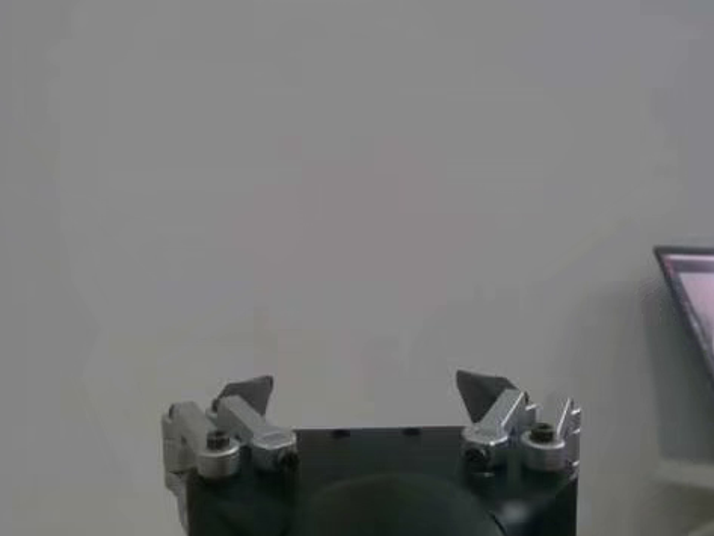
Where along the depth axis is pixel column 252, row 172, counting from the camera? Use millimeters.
Around 594 millimeters
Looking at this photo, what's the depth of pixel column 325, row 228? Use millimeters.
Around 600 millimeters
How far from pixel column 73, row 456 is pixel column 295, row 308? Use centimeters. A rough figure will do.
Around 27 centimeters
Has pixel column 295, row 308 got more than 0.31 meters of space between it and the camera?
Yes
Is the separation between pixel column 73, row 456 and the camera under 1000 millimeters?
Yes
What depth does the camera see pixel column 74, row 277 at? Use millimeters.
Around 533 millimeters
